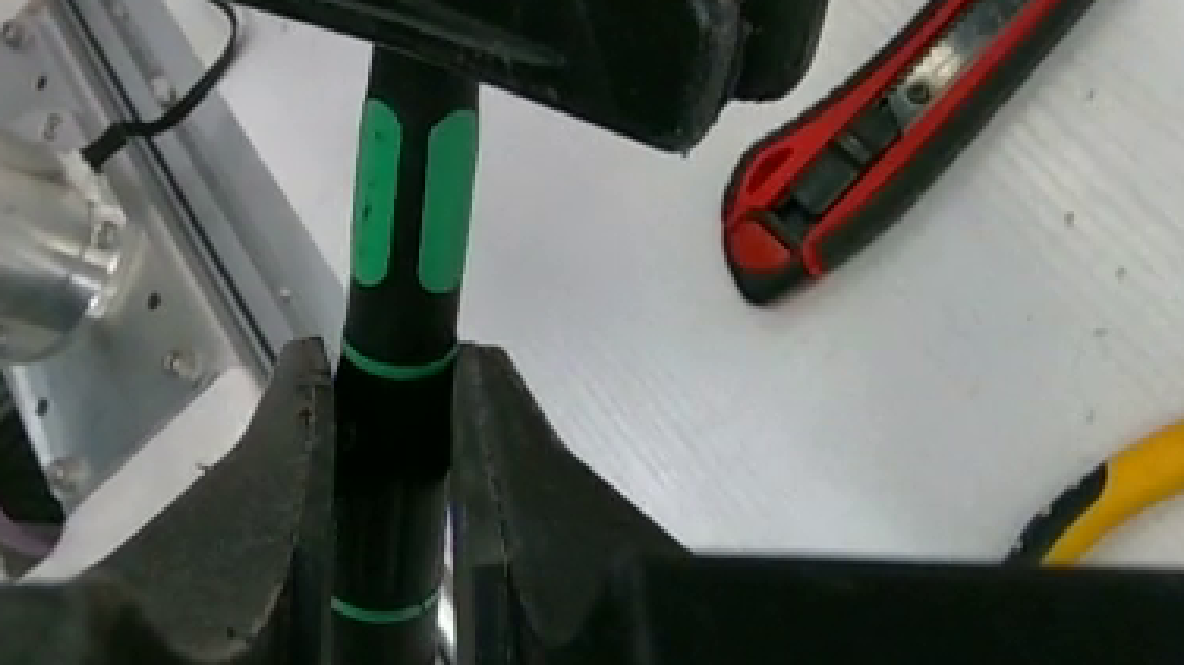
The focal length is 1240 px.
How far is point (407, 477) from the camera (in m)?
0.140
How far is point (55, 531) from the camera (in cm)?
43.1
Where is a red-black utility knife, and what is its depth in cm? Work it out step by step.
Location: (823, 187)
Edges: (916, 16), (1000, 105)
Span in pixels = √((1000 − 916)² + (105 − 16)²) = 122 px
True span ≈ 3.1 cm
Distance from the camera = focal length × true span / span in pixels = 1240 × 3.1 / 122 = 31.5 cm
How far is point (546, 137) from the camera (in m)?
0.388
